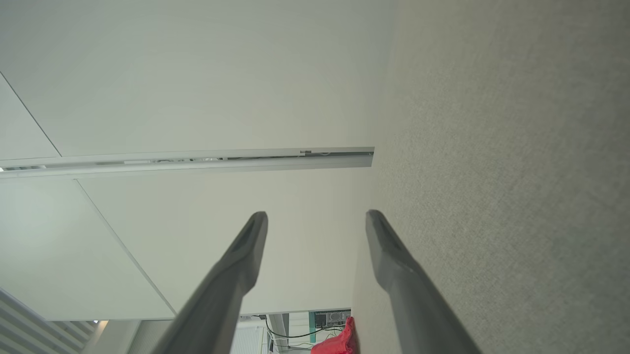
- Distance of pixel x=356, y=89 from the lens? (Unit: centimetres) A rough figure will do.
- Approx. 66 centimetres.
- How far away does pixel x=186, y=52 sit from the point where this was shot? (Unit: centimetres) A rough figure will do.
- Approx. 59 centimetres.
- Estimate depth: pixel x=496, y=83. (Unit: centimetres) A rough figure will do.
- Approx. 14 centimetres.
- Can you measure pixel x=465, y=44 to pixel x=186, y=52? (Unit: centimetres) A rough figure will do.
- Approx. 64 centimetres.
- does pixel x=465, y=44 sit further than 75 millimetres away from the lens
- Yep.
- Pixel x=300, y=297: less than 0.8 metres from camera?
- Nope.
